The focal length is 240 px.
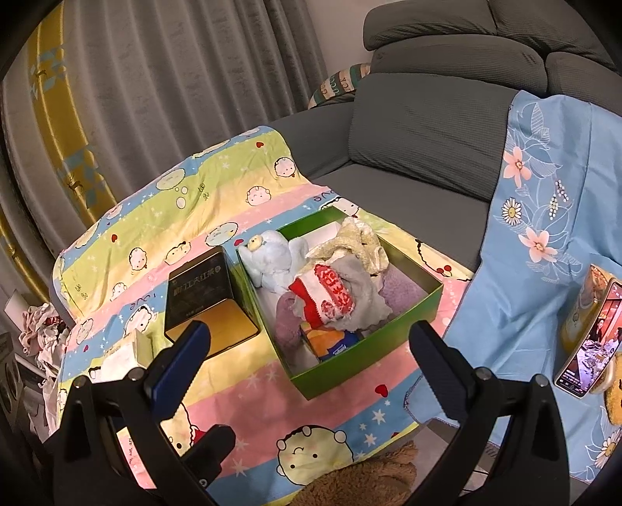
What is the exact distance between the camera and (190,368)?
0.267 feet

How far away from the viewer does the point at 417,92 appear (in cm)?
54.6

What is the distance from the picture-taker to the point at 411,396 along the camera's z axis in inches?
8.74

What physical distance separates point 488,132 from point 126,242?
1.045 meters

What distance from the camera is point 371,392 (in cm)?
23.6

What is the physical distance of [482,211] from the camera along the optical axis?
17.97 inches

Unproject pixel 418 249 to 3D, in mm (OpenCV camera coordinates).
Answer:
(192, -10, 404)

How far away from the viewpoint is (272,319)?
1.118ft

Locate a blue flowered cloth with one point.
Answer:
[537,249]

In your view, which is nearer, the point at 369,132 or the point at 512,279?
the point at 512,279

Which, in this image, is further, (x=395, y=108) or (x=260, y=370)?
(x=395, y=108)

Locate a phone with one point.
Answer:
(591, 343)

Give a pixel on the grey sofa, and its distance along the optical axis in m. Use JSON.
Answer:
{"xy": [428, 132], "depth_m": 0.538}

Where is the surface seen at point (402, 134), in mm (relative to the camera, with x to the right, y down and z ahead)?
(264, -354, 601)

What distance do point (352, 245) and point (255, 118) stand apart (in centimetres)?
110.5

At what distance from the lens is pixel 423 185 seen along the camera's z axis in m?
0.604

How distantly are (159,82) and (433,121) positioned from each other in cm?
112.1

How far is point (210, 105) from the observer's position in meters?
0.901

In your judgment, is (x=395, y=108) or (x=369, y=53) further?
(x=369, y=53)

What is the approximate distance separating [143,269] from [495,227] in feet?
3.077

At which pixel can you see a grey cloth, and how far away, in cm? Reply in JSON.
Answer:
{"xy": [360, 290], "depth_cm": 26.1}
